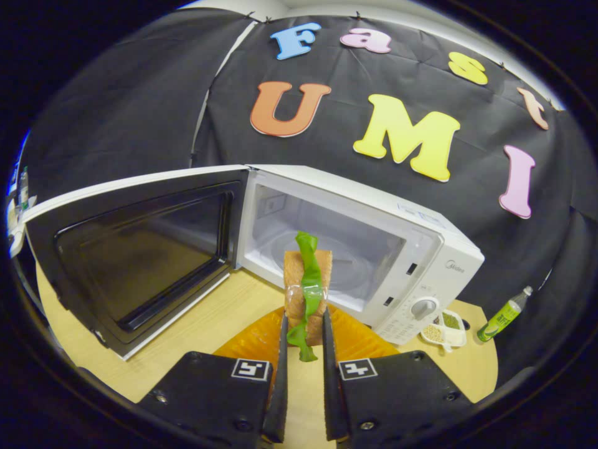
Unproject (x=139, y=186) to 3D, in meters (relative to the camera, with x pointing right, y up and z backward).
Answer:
(-0.156, 0.043, -0.146)

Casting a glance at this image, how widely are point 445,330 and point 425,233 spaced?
326mm

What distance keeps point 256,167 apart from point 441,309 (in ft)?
1.39

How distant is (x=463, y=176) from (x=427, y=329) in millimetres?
556

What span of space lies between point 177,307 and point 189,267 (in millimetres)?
79

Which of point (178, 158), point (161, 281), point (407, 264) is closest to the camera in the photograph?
point (161, 281)

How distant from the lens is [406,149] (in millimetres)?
555

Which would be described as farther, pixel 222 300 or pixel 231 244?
pixel 231 244

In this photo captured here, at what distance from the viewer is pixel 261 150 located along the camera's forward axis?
712 mm

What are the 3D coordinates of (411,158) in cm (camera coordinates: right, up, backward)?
(37.3, 25.3, -55.6)

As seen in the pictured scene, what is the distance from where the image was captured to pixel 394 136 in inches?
22.01

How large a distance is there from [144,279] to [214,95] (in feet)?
3.02

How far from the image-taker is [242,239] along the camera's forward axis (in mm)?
390

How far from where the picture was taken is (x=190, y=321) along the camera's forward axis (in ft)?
0.83

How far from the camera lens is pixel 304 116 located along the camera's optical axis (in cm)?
63.0

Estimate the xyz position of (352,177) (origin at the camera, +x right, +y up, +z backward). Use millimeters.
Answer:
(180, 182, -644)

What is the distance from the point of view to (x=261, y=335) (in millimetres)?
99

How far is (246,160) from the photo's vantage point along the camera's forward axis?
0.74 metres

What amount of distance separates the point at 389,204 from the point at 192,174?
0.31 meters

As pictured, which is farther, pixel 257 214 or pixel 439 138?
pixel 439 138

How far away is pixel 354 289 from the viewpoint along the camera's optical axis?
388 mm

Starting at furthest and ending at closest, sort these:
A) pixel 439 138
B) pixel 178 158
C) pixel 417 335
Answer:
pixel 178 158, pixel 439 138, pixel 417 335

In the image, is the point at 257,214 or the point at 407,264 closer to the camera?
the point at 407,264
